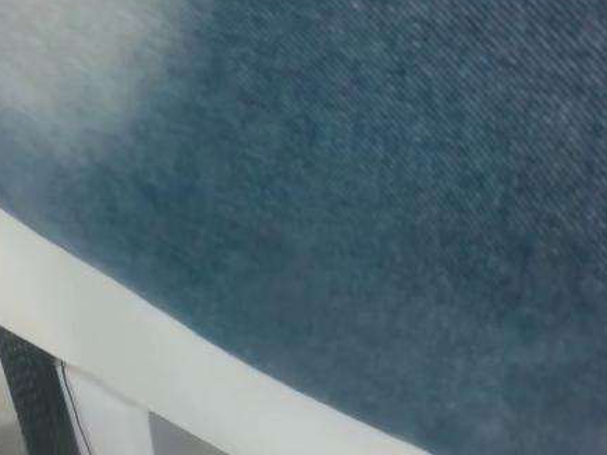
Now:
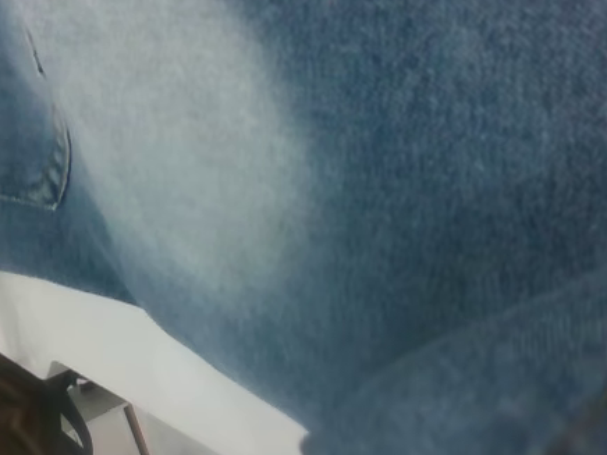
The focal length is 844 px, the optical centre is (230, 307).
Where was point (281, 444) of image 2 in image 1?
[91, 322]
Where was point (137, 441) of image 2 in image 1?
out of view
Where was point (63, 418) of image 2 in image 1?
out of view
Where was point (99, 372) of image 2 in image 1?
out of view
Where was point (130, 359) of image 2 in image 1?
out of view
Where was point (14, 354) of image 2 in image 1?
out of view
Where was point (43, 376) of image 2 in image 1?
out of view
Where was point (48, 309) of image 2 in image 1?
out of view
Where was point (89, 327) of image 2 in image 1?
out of view
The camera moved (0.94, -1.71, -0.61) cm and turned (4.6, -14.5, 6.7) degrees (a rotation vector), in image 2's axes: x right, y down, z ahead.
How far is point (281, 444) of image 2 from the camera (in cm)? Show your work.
Same point in image 1: (91, 322)
Lens distortion: small
Corrected for the turn = (91, 322) rotated by (-4.6, 14.5, -6.7) degrees = (312, 393)
Disparity in y = 393 − 444 = -51 px
Pixels from centre = 393 − 307 = 86 px
Depth = (focal length × move down − pixels from centre × move ahead) ÷ disparity = (844 × (-1.71) − 86 × (-0.61)) ÷ (-51) = (-1443.24 − (-52.46)) ÷ (-51) = -1390.78 ÷ (-51) = 27.3 cm
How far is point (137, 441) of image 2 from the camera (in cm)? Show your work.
Same point in image 1: out of view, so can't triangulate
Estimated depth ≈ 454.2 cm
